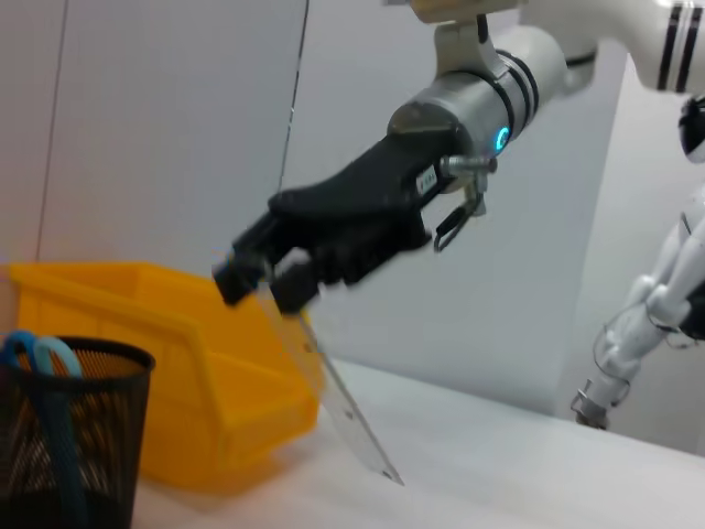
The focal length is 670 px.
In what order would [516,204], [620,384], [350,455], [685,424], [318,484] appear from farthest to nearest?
[685,424] → [620,384] → [516,204] → [350,455] → [318,484]

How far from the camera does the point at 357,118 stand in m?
0.88

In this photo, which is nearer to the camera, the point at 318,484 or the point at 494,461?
the point at 318,484

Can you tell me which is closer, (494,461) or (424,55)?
(494,461)

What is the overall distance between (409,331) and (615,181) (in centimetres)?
175.7

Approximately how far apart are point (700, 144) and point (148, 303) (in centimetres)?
189.5

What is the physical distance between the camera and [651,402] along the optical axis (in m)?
2.25

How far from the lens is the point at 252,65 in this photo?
0.79m

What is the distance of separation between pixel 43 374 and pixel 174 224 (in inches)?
14.97

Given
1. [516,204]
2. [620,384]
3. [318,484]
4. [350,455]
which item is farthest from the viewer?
[620,384]

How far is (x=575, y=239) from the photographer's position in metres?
0.81

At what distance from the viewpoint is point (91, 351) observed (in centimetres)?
41.6

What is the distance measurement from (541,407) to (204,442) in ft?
1.68

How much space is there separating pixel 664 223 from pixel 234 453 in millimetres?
2224

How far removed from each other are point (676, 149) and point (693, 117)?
1.107 feet

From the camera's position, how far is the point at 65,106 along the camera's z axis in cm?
54.1

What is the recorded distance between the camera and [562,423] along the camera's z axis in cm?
78.7

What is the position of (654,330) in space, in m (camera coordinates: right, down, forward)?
(0.858, 0.175, 1.875)

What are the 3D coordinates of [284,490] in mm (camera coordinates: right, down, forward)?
(-44, 164, 493)

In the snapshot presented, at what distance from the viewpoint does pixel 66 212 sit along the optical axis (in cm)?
56.3

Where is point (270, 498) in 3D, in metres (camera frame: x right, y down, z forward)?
(-0.053, 0.164, 0.478)

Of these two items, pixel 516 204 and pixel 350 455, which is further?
pixel 516 204

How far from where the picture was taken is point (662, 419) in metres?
2.23
